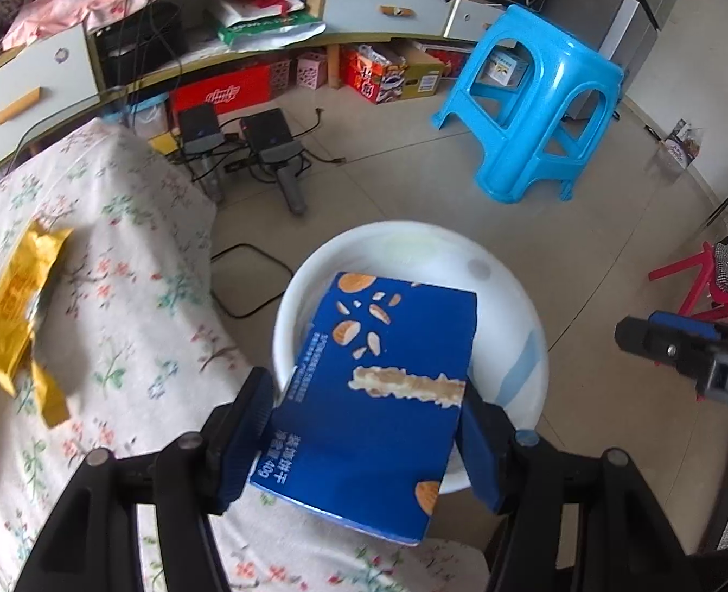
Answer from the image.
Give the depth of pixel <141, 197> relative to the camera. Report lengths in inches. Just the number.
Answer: 8.5
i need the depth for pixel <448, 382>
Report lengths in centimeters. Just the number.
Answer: 10.0
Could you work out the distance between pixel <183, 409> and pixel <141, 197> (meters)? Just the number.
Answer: 0.176
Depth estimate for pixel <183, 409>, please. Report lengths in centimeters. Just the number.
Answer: 14.9
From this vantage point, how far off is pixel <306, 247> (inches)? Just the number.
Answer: 23.8
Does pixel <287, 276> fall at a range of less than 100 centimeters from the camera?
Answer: Yes.
